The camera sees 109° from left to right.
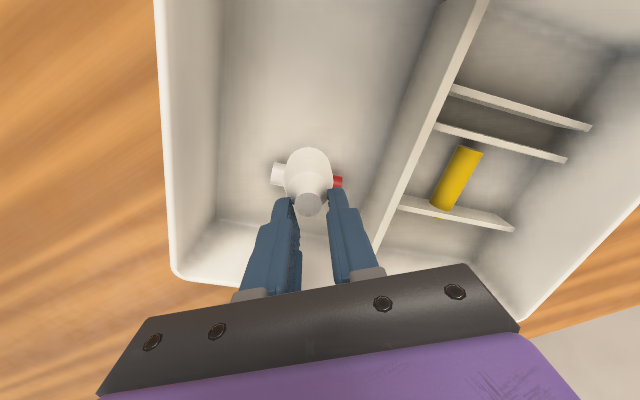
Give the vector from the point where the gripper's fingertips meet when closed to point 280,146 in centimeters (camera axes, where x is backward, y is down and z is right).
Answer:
(-7.4, -6.0, -3.4)

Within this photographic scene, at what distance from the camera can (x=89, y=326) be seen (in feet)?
1.14

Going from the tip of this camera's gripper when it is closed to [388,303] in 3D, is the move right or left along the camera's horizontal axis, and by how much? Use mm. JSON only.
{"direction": "right", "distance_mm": 22}

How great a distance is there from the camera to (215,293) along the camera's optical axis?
0.33 meters

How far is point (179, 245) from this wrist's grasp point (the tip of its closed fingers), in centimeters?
11.0

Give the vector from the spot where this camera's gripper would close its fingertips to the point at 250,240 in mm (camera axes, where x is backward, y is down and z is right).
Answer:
(-91, 36, -69)

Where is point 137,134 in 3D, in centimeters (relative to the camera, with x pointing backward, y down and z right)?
(-22.4, -6.4, -17.8)

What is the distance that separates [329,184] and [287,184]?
2.7 centimetres

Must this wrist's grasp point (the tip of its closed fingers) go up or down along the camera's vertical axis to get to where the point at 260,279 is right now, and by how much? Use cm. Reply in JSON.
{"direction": "down", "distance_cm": 2.3}

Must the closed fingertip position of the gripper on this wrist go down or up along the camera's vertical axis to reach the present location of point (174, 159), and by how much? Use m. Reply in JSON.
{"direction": "up", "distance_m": 0.033}

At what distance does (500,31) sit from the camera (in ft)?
0.63

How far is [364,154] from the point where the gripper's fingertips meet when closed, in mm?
109

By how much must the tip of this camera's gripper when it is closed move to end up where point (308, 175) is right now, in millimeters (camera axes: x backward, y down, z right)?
(12, -22, -2)

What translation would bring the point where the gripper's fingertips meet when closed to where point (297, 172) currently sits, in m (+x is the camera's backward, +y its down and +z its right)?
(0.009, -0.025, -0.009)

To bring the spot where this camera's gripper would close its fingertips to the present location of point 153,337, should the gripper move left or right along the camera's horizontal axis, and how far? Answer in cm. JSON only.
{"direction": "left", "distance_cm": 4.0}

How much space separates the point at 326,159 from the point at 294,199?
0.05 metres

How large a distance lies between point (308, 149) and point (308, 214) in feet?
0.20

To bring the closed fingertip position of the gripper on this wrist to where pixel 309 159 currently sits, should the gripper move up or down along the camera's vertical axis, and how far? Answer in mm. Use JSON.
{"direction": "up", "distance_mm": 34}

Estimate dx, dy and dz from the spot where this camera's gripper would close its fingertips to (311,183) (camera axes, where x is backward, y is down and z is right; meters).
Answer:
(0.014, -0.017, 0.000)

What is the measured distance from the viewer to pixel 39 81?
20.0 centimetres
